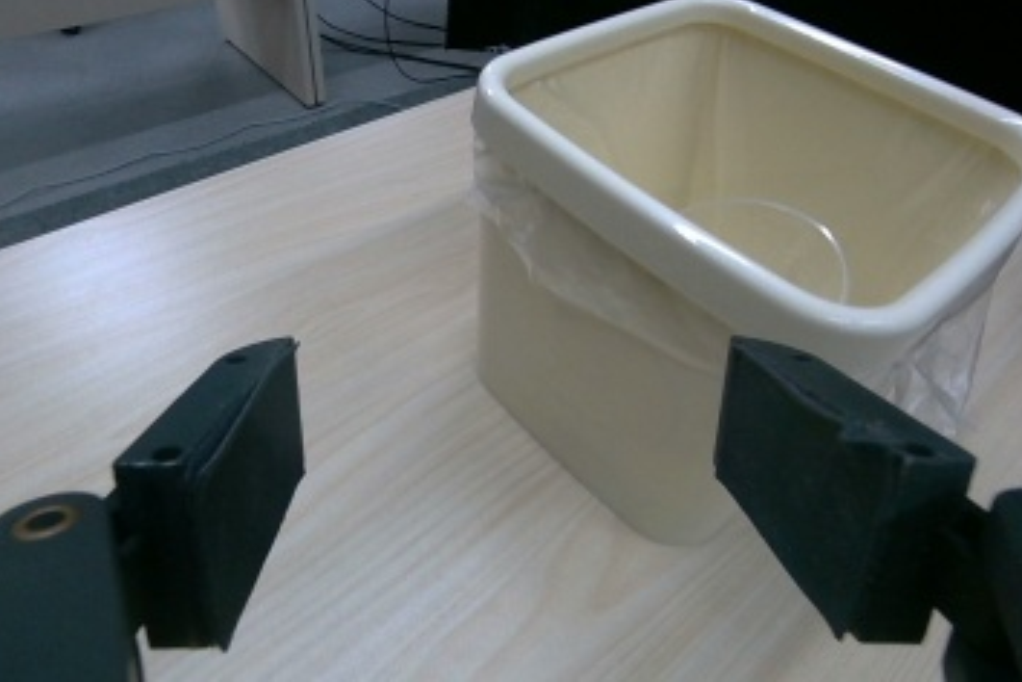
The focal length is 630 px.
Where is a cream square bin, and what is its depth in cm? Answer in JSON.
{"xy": [743, 183], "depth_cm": 30.9}
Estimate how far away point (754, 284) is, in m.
0.16
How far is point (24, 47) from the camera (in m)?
1.94
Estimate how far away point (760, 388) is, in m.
0.09
